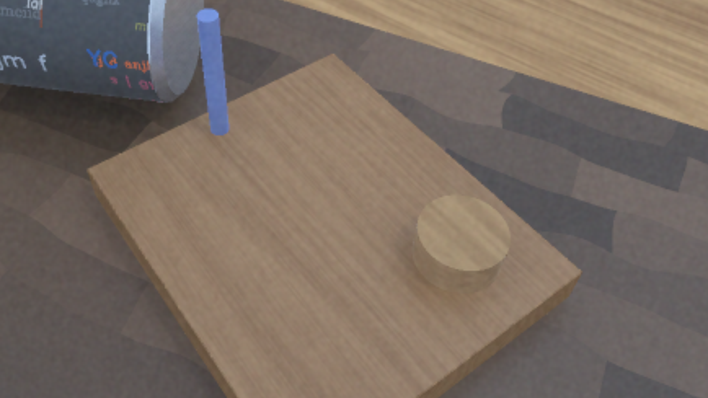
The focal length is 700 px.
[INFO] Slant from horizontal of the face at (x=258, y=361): 0°
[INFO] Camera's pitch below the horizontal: 52°
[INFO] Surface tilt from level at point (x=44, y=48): 78°
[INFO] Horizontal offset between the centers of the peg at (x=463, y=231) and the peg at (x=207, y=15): 0.11 m
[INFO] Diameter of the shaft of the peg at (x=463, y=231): 0.03 m
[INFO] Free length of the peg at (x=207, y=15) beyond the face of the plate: 0.06 m
